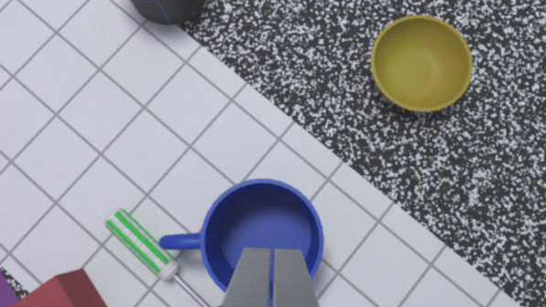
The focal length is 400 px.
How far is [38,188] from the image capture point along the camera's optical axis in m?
0.350

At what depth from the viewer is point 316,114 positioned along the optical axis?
1.171ft

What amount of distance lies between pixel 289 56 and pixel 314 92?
0.135 ft

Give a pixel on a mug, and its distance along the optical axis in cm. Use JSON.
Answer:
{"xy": [253, 229], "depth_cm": 33.7}

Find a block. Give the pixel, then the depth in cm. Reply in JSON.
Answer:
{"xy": [62, 299], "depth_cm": 29.1}

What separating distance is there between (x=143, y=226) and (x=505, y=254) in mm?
311

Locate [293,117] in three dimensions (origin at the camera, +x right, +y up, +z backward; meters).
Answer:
(0.018, 0.032, -0.357)

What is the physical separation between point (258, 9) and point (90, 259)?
269mm

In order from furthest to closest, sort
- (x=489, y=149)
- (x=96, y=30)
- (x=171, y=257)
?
(x=96, y=30)
(x=489, y=149)
(x=171, y=257)

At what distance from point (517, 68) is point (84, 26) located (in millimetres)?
404

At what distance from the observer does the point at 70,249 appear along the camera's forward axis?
1.118 ft

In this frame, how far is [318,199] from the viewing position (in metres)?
0.344

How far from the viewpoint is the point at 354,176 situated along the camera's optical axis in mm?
347

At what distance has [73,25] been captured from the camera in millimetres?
374

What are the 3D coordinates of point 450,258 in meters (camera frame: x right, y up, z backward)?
(0.151, -0.089, -0.334)

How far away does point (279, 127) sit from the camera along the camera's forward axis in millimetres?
355

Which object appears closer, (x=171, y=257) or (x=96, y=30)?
(x=171, y=257)

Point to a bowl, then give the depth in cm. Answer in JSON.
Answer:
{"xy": [421, 63], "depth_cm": 35.9}

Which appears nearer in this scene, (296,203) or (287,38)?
(296,203)

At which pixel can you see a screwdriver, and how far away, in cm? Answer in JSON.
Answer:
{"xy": [148, 250], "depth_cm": 32.1}

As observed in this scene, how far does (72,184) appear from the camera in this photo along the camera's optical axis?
35.0 centimetres
